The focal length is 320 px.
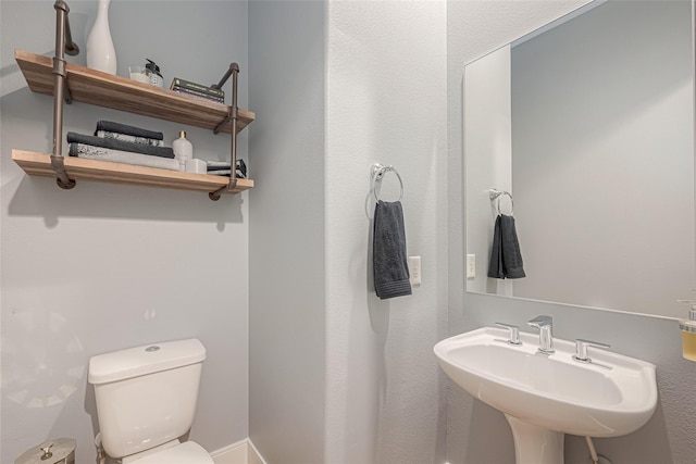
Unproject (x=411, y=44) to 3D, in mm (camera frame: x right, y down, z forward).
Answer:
(274, -809, 1364)

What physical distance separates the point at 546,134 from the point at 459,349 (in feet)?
2.84

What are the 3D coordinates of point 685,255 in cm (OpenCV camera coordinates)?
(96, 7, 91)

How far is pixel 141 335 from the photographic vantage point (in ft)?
4.59

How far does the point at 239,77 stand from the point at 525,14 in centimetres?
135

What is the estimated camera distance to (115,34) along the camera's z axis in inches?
53.2

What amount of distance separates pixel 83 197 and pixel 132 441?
97 centimetres

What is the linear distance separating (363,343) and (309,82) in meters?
1.01

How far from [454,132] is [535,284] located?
75 centimetres

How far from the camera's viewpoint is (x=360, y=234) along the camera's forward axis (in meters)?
1.20

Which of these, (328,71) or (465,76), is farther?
(465,76)

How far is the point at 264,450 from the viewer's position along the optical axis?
152 cm

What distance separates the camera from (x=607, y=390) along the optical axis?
893 millimetres

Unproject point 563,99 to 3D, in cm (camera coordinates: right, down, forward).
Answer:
(78, -48, 115)

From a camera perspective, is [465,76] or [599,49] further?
[465,76]

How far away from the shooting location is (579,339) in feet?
3.46

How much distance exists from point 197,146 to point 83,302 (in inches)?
32.5

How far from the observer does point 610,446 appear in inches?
39.7

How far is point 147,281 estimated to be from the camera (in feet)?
4.66

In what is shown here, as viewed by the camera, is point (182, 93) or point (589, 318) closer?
point (589, 318)

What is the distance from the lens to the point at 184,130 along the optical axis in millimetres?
1503
